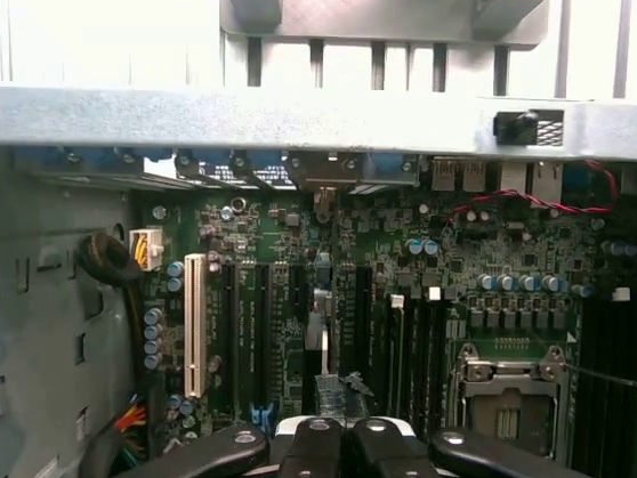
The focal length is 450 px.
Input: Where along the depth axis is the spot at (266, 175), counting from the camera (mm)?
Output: 179 mm
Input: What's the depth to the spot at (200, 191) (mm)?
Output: 274 mm
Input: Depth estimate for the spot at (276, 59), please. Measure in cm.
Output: 28.9 cm
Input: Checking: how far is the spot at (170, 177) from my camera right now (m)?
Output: 0.189 m
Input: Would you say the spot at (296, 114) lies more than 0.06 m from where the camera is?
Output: Yes
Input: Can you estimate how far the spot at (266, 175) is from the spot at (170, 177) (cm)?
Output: 4.2 cm
